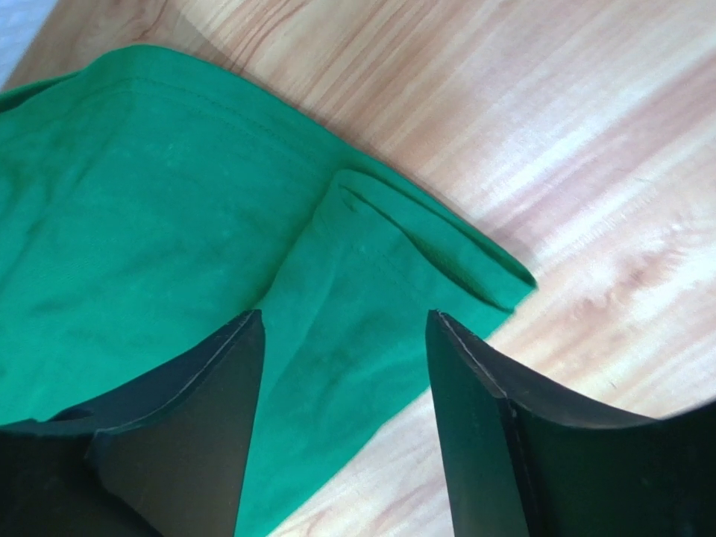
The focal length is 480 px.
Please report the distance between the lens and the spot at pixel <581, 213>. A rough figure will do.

I'd say 20 centimeters.

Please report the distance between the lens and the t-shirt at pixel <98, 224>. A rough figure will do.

I'd say 23 centimeters.

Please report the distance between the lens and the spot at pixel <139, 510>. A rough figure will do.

I'd say 6 centimeters.

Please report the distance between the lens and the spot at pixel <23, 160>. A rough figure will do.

I'd say 21 centimeters.

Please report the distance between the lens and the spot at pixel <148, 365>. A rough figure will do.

I'd say 26 centimeters.

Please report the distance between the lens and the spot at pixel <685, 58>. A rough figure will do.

I'd say 17 centimeters.

